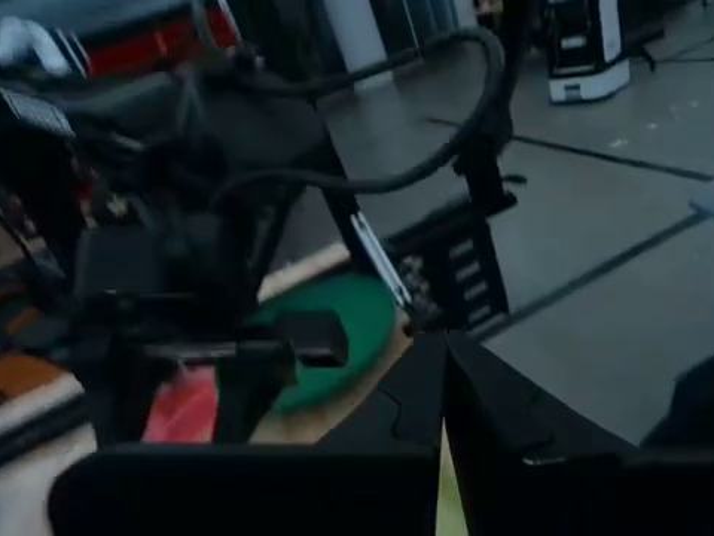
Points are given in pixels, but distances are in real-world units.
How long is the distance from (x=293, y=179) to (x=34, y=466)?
0.66 m

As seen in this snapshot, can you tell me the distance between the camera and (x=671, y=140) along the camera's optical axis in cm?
267.3

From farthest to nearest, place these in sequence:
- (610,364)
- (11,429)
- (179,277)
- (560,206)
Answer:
1. (560,206)
2. (610,364)
3. (11,429)
4. (179,277)

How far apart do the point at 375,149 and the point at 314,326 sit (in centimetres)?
408.6

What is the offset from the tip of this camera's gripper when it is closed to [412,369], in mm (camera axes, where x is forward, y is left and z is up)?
(-26, 12, 3)

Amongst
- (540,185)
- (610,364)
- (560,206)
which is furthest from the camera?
(540,185)

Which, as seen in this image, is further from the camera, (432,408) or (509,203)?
(509,203)

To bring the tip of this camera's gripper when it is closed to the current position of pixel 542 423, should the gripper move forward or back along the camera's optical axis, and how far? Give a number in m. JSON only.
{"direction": "back", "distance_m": 0.046}

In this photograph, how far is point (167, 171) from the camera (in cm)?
28.9

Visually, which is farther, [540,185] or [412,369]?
[540,185]

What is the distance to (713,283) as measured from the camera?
157.7cm

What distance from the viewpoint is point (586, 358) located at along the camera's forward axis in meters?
1.51

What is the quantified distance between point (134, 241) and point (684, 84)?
4.31 metres

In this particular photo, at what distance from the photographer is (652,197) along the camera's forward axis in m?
2.23

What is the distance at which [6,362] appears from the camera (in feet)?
8.00

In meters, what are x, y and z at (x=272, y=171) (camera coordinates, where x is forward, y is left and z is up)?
(0.266, 0.044, 0.052)

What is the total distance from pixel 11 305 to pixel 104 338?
9.594ft

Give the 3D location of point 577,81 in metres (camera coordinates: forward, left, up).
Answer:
(3.831, -1.835, 1.553)

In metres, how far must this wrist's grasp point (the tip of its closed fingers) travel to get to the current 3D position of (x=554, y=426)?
0.05

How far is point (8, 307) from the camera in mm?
2687

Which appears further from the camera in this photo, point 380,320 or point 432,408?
point 380,320

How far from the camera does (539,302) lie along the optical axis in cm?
185.3

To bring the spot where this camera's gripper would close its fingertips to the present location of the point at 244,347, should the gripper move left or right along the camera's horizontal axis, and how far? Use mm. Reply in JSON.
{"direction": "left", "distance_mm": 81}

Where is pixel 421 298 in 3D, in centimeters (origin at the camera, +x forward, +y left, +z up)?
(75.2, -10.3, -4.8)

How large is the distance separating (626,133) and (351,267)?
295.9 cm

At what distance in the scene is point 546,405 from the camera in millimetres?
67

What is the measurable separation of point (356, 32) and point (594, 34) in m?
2.21
